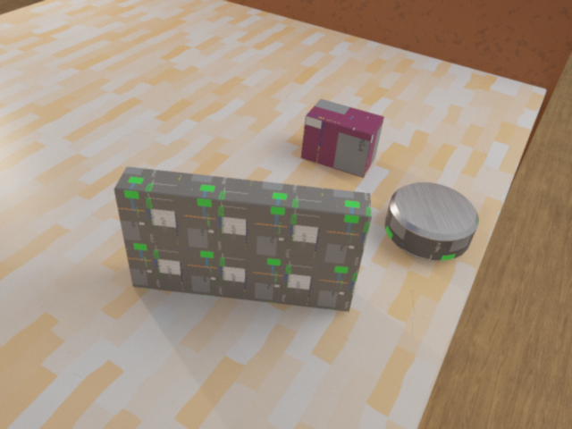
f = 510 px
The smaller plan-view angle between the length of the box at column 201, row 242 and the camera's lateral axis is 5 deg.
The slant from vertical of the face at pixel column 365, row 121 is 90 deg.
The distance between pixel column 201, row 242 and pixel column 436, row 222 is 21.9 centimetres.
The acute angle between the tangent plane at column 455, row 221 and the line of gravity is 90 deg.
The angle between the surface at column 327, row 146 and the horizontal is 90 deg.
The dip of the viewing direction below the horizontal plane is 41 deg.
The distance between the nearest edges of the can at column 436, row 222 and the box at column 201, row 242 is 7.2 centimetres.
